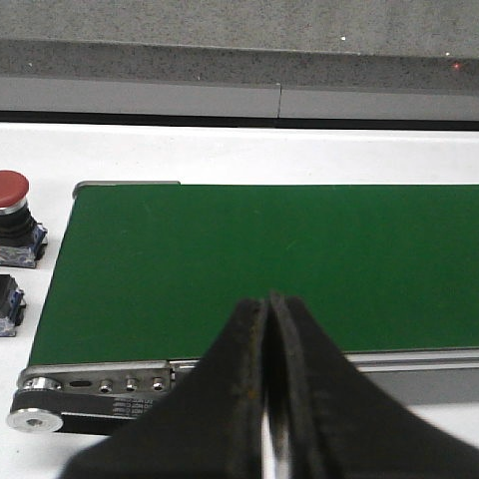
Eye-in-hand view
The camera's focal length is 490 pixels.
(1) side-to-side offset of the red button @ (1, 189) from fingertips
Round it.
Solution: It's 7 inches to the left.
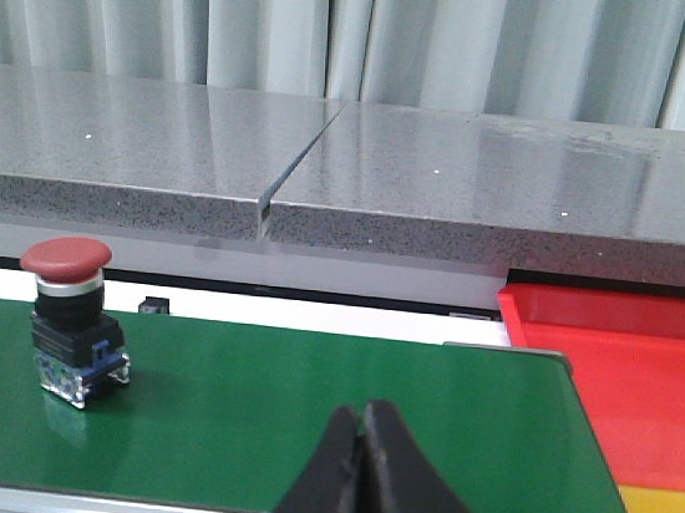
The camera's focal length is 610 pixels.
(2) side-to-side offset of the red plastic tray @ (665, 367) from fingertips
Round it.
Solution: It's 10 inches to the right.
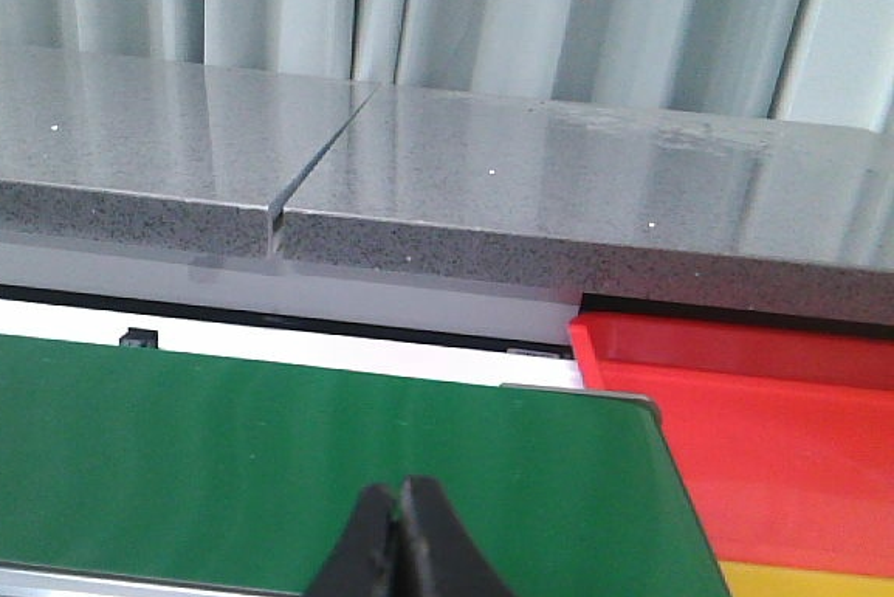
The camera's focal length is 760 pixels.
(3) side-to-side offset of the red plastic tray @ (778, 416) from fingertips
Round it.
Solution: It's 10 inches to the right.
